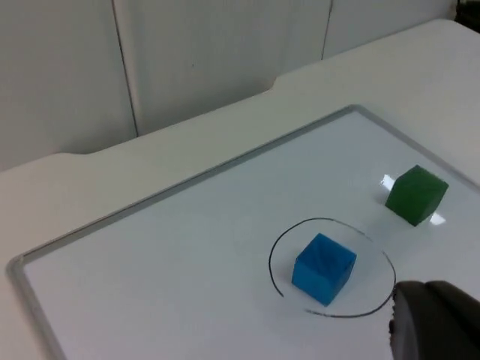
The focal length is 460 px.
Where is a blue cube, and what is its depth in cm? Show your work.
Pixel: (324, 268)
Endpoints: (305, 292), (339, 243)
Apparent span = sqrt((339 - 305)^2 + (292 - 243)^2) = 60 px
Actual span: about 6.7 cm
Distance from the camera = focal length * actual span / apparent span = 460 * 6.7 / 60 = 51.4 cm
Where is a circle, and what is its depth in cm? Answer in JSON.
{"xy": [271, 259], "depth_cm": 56.0}
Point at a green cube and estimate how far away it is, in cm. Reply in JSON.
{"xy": [416, 195], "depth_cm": 58.2}
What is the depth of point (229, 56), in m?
0.776
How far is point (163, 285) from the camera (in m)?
0.530
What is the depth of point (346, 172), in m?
0.676
